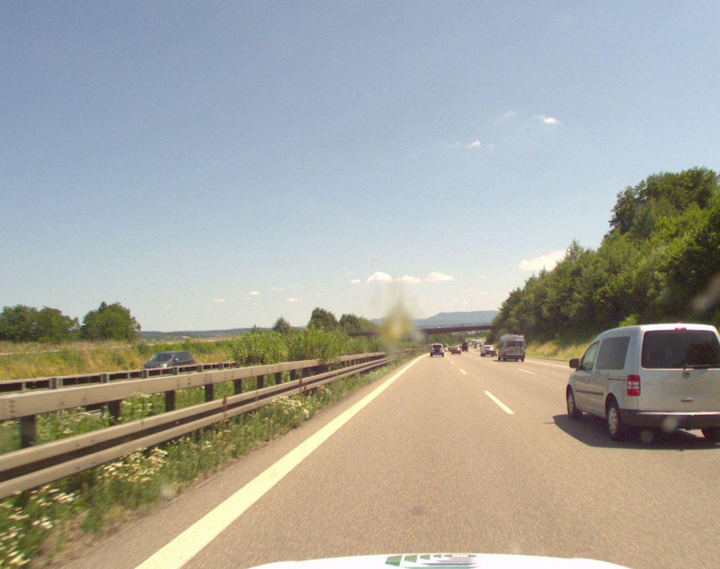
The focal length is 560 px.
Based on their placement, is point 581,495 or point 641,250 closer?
point 581,495

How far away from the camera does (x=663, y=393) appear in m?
6.52

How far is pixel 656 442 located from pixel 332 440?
475 cm

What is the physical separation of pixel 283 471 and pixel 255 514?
1718mm

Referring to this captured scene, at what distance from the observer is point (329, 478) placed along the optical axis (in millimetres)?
6281

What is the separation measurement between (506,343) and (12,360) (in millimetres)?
38291

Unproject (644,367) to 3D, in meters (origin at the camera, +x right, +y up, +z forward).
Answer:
(3.66, -1.04, 6.74)

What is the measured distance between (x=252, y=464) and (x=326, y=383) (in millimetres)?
9419

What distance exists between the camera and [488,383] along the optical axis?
21.2 meters

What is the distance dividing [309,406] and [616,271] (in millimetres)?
63556

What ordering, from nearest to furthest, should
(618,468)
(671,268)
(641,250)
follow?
1. (618,468)
2. (671,268)
3. (641,250)

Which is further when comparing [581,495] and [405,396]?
[405,396]

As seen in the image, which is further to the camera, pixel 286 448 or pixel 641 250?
pixel 641 250

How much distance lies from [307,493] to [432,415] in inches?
261

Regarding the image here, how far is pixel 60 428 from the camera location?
22.5ft

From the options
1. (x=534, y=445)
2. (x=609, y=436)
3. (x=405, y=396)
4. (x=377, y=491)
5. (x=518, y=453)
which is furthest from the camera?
(x=405, y=396)

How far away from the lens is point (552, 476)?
5.97 metres

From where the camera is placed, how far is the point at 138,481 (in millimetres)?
5606

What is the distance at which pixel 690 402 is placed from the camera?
251 inches

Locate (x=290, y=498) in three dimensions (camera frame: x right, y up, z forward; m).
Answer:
(-0.66, -2.09, 5.47)

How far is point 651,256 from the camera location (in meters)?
51.9

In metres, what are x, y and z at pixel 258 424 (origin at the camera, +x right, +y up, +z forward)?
(-1.57, -2.23, 9.01)

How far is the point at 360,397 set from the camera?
53.6 feet
